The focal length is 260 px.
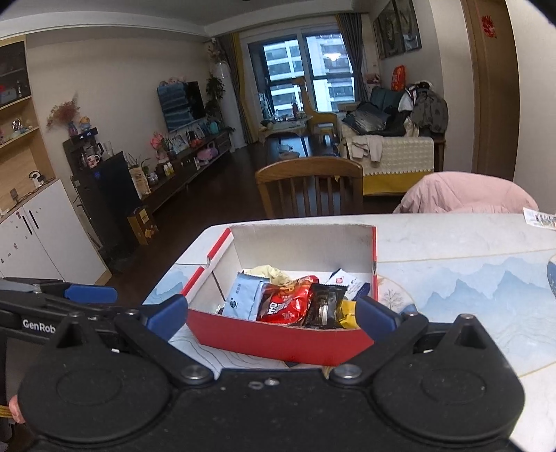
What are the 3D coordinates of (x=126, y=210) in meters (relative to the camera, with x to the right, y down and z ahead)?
(-1.390, -0.250, 2.180)

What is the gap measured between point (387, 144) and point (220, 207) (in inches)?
68.60

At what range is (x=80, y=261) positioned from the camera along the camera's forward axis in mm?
1651

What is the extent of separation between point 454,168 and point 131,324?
7.822ft

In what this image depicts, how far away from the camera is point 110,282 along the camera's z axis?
6.171 feet

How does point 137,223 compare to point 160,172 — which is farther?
point 160,172

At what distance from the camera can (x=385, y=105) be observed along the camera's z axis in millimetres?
2657

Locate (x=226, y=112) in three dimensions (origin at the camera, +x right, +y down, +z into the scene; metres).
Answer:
(-0.848, -2.292, 4.332)

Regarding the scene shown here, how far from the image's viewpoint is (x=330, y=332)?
26.9 centimetres

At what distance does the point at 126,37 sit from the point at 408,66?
3.379 metres

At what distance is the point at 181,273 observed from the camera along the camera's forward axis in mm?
589

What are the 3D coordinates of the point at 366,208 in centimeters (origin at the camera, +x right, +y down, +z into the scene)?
(77.3, -23.4, 203.2)

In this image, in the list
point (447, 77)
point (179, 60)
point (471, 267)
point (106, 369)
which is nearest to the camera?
point (106, 369)

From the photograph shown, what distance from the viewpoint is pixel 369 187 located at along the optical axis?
1.958 m

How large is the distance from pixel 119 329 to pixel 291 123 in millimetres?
3827

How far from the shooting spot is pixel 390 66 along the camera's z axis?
2770 millimetres

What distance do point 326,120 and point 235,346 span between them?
14.779 feet

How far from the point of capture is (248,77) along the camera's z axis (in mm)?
4266

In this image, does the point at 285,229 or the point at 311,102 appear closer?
the point at 285,229

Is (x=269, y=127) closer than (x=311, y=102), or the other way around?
(x=269, y=127)

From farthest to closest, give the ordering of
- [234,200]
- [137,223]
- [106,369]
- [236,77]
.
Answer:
[236,77]
[234,200]
[137,223]
[106,369]

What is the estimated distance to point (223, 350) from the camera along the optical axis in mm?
391

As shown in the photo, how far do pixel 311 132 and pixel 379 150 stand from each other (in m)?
2.846
